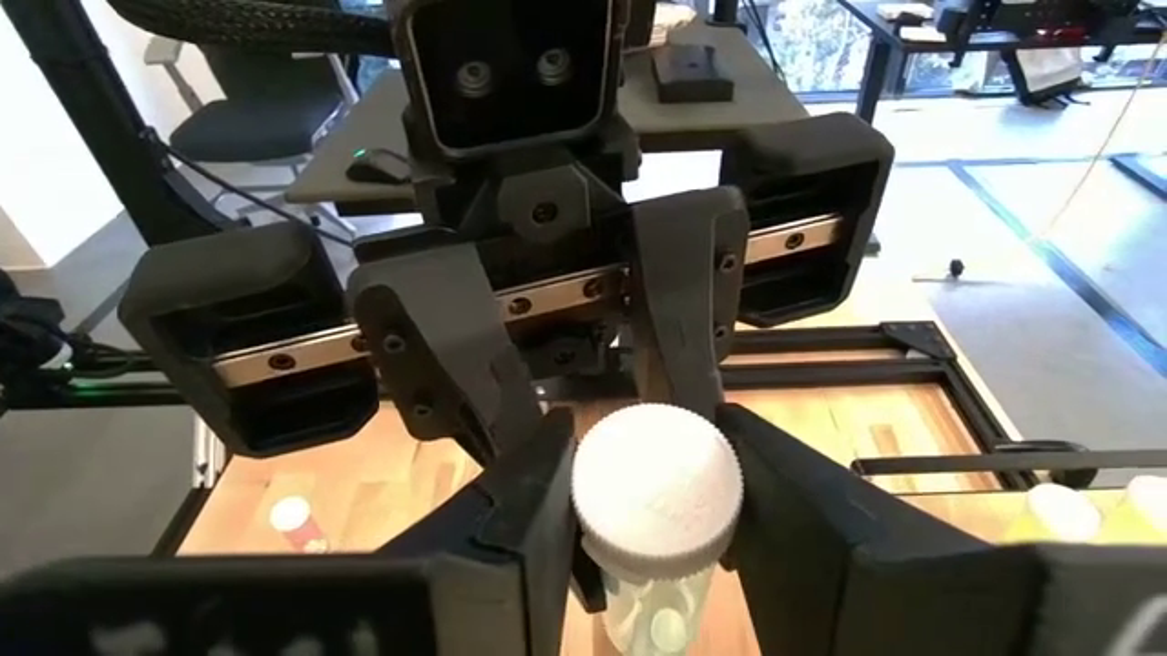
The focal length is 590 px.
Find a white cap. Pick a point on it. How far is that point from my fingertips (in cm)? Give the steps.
Where the fingertips would meet: pixel (652, 428), depth ≈ 10.9 cm
White cap: pixel (653, 471), depth ≈ 9.1 cm
Ahead = object depth - fingertip depth = 9.1 - 10.9 = -1.8 cm
Right of the fingertips ≈ -0.1 cm
Down from the fingertips ≈ 0.4 cm
Total distance = sqrt(ahead^2 + right^2 + down^2) = sqrt((-1.8)^2 + (-0.1)^2 + 0.4^2) = 1.8 cm
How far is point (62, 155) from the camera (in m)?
2.525
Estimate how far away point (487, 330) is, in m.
0.133
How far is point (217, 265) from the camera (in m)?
0.130
